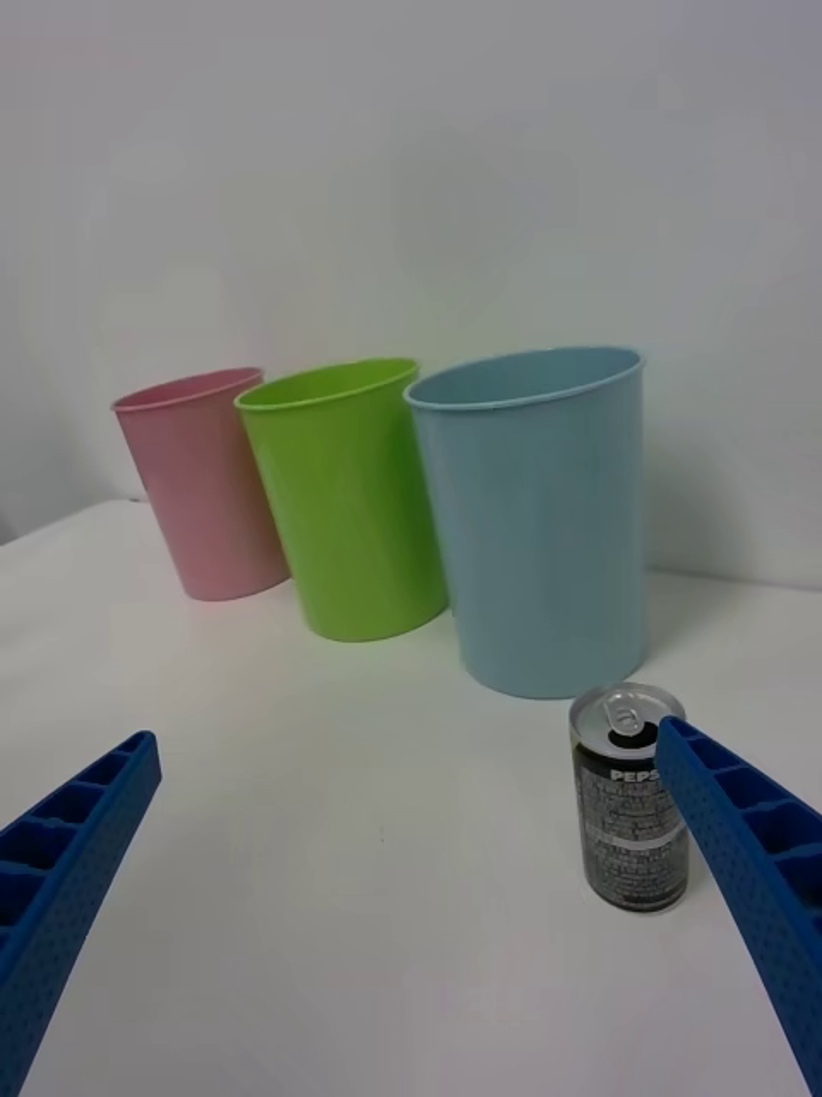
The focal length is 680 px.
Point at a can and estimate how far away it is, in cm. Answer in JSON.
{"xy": [629, 823], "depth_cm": 30.3}
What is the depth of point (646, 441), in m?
0.58
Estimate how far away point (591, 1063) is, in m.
0.27
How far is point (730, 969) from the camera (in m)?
0.30
